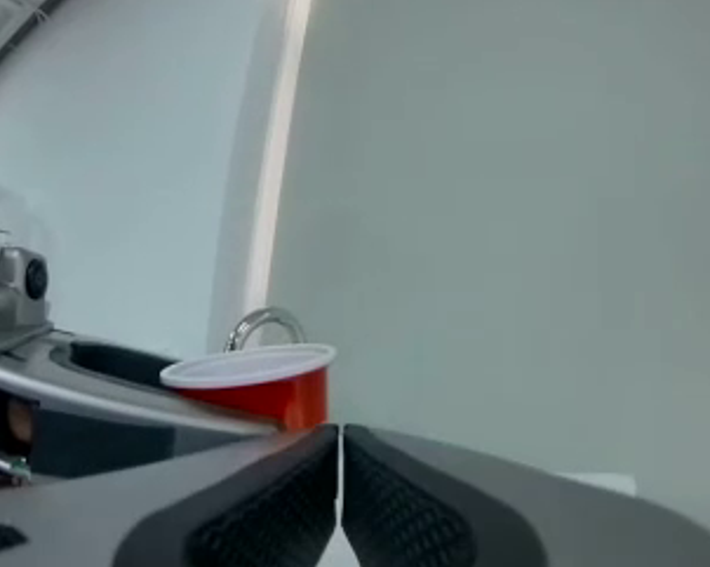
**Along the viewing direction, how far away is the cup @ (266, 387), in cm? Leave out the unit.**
11

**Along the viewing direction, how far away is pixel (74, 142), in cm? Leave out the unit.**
100

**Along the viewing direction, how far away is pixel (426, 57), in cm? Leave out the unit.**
76

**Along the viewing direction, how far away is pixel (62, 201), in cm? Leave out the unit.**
99

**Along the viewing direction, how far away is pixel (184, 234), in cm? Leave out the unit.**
75

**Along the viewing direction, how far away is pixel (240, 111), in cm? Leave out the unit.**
73

